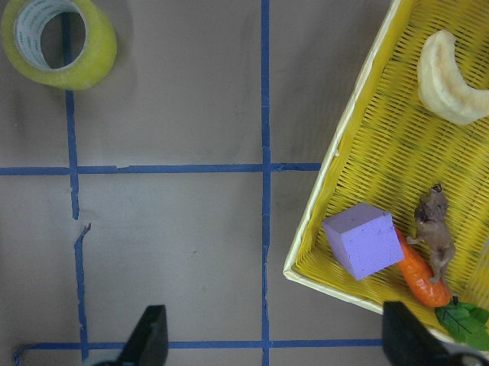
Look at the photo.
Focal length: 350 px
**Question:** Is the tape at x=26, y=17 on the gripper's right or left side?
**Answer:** Going by the photo, left.

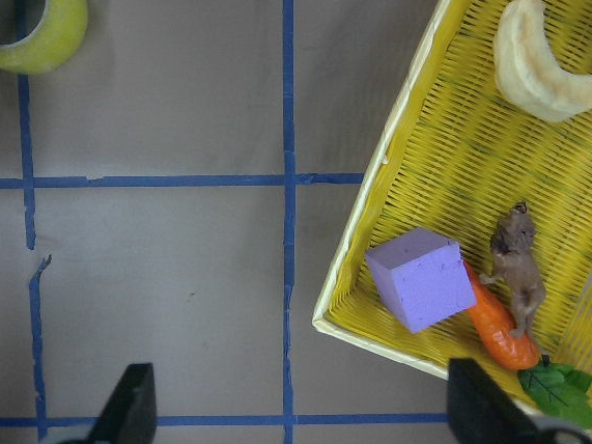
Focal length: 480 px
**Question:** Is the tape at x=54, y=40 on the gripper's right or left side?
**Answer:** Going by the photo, left.

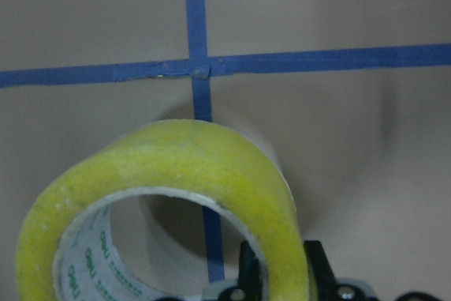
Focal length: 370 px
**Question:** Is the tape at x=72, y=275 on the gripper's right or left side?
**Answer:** Going by the photo, left.

